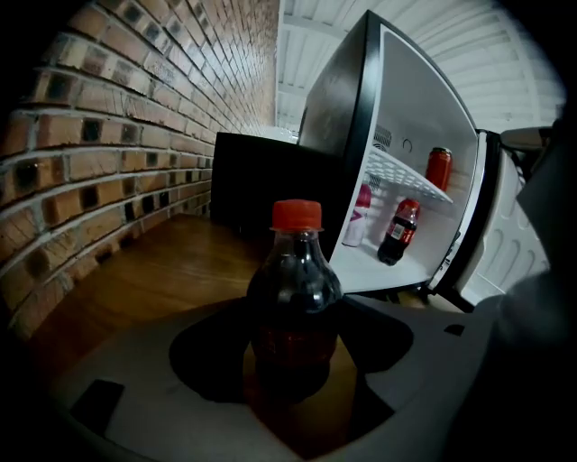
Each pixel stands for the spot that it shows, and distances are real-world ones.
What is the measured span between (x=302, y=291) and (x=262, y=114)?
81.52 inches

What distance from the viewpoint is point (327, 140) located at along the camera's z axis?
0.16 m

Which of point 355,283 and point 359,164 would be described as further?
point 355,283

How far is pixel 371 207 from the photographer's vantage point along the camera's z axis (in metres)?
0.39

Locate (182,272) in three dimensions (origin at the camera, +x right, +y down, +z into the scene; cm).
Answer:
(-20.6, 8.3, 21.3)

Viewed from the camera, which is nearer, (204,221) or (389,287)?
(389,287)

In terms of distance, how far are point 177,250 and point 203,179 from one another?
0.45 m

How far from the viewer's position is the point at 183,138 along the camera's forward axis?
34.2 cm

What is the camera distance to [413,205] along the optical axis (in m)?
0.23

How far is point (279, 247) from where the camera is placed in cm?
9.7

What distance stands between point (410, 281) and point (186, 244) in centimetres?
54.8

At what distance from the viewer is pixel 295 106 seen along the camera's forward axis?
100.82 inches

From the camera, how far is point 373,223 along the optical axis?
406 mm

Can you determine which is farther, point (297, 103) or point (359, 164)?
point (297, 103)

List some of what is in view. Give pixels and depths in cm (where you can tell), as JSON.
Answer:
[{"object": "dark cola bottle", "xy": [295, 298], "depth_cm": 8.3}, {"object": "wooden floor", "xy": [161, 271]}]

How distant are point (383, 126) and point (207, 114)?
656 millimetres

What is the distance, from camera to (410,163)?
0.34 m

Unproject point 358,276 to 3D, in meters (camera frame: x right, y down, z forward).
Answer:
(0.129, 0.089, 0.235)
